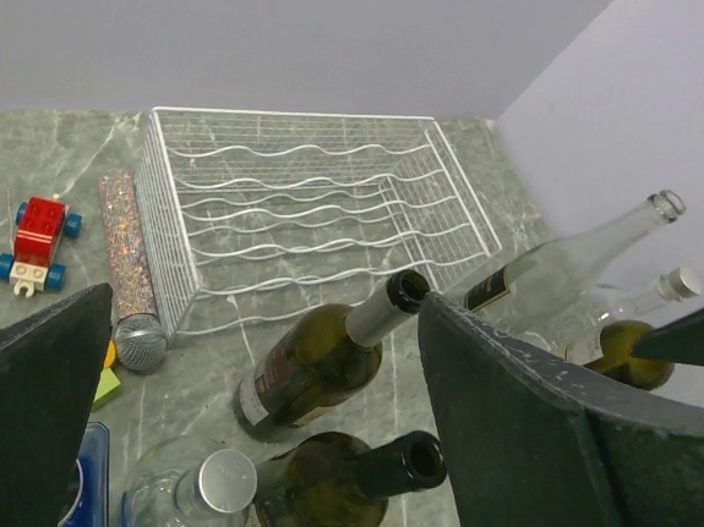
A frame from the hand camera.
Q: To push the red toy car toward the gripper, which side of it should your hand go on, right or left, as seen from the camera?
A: left
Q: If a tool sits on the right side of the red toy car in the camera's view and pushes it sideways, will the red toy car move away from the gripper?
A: yes
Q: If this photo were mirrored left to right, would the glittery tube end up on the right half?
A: yes
